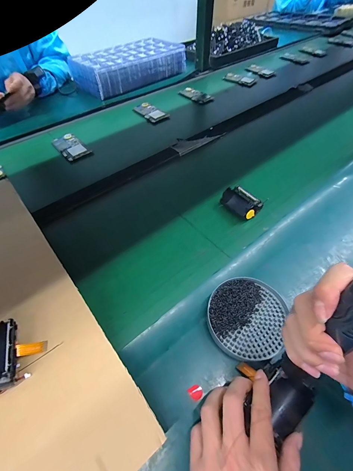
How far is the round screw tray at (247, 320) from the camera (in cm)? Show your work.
Endpoints: (248, 277), (249, 363)
Real size ≈ 12.2 cm
Size in the image = √((249 − 248)² + (363 − 277)²) = 86 px
Focal length ≈ 240 px
Depth = focal length × real size / size in the image = 240 × 12.2 / 86 = 34.0 cm
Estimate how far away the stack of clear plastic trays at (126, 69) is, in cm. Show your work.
Endpoints: (74, 81), (185, 55)
Real size ≈ 42.8 cm
Size in the image = √((185 − 74)² + (81 − 55)²) = 114 px
Depth = focal length × real size / size in the image = 240 × 42.8 / 114 = 90.1 cm
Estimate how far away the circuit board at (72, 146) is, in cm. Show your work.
Endpoints: (52, 142), (92, 153)
Real size ≈ 11.2 cm
Size in the image = √((92 − 52)² + (153 − 142)²) = 41 px
Depth = focal length × real size / size in the image = 240 × 11.2 / 41 = 65.6 cm
